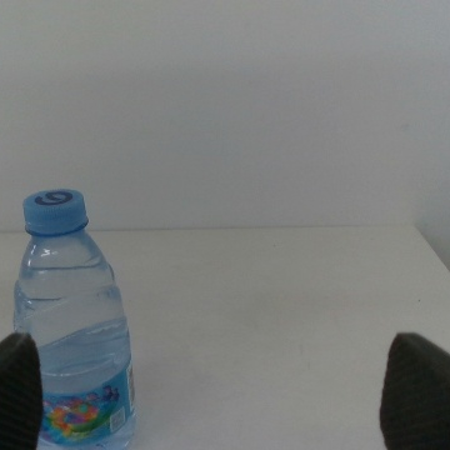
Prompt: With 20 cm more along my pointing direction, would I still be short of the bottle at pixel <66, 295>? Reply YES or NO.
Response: NO

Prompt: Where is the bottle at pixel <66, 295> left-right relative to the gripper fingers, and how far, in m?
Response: Approximately 0.068 m to the left.

